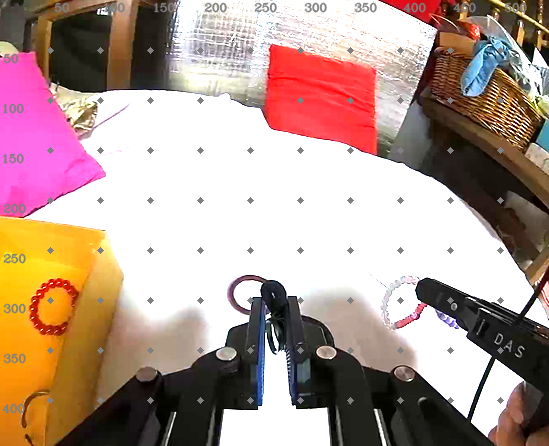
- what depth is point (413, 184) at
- 61.5 cm, roughly.
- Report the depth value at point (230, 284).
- The depth is 25.0 cm.
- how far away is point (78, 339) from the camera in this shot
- I'd say 12.0 cm.
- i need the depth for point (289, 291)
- Approximately 25.9 cm.
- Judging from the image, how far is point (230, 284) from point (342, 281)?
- Looks like 12.9 cm.
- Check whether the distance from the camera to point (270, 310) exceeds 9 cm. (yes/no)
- yes
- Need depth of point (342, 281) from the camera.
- I'd say 28.4 cm.
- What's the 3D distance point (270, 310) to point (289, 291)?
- Somewhere around 14.4 cm.
